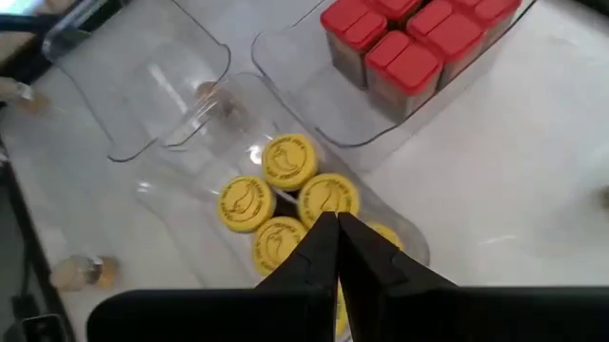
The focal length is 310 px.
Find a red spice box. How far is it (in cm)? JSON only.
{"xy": [402, 65], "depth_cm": 29.3}
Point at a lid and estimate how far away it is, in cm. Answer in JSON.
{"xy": [288, 153], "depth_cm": 26.7}
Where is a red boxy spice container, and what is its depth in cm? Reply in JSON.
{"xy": [354, 24], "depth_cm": 32.0}
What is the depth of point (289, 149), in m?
0.268
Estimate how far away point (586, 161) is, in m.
0.313
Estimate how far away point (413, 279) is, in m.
0.061
